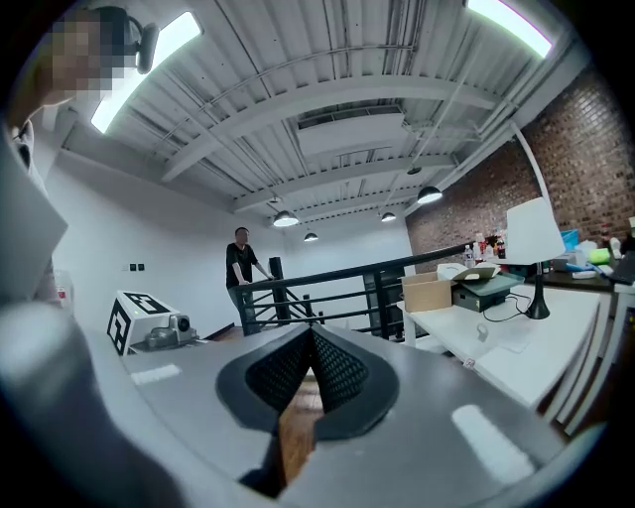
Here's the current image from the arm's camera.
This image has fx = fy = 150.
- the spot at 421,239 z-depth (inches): 202.8
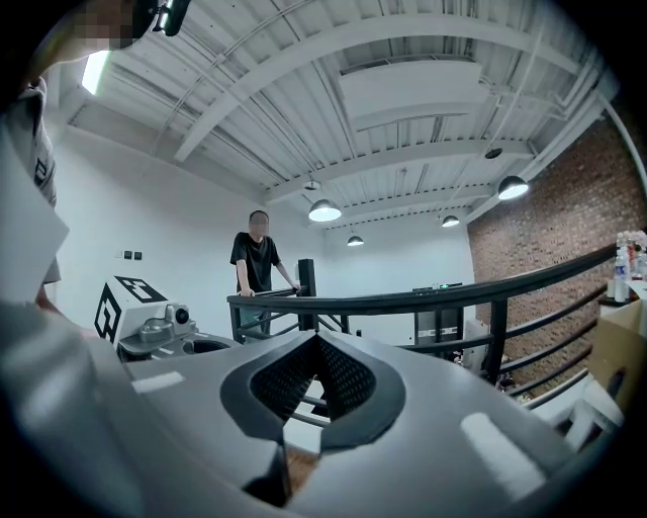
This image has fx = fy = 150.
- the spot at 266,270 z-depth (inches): 61.2
